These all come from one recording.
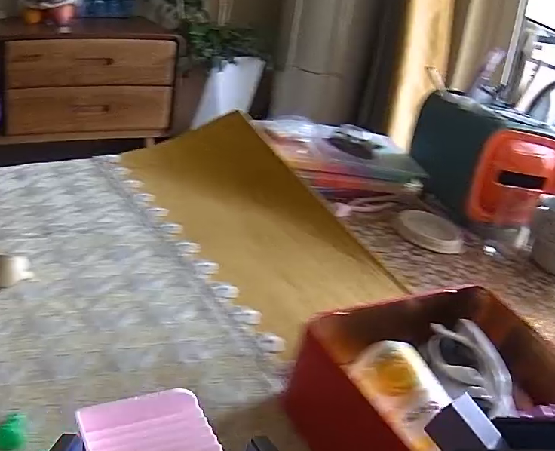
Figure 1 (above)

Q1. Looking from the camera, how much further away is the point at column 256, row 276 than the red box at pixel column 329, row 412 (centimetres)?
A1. 17.8

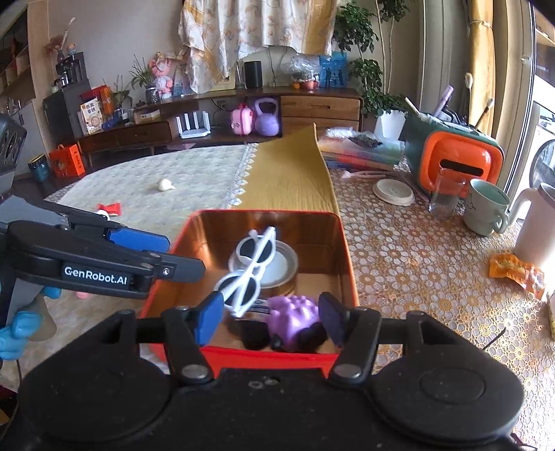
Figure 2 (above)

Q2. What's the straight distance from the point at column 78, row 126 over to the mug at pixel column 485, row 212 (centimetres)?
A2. 293.8

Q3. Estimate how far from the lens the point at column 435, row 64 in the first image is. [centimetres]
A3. 170.2

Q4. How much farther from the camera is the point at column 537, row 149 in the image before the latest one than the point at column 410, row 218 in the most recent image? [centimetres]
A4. 25.9

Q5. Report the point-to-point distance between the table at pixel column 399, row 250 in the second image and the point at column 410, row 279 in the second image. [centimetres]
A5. 5.5

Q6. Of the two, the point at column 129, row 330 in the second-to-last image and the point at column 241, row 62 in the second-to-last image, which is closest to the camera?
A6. point at column 129, row 330 in the second-to-last image

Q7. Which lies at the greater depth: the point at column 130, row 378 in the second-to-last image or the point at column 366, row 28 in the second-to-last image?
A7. point at column 366, row 28 in the second-to-last image

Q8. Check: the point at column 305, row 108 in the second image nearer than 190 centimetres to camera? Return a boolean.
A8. true

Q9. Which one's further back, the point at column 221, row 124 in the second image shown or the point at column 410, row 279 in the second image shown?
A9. point at column 221, row 124 in the second image shown

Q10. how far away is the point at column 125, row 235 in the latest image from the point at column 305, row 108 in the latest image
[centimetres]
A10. 156.4

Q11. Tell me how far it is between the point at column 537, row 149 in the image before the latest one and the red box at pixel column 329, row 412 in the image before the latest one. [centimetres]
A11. 50.3

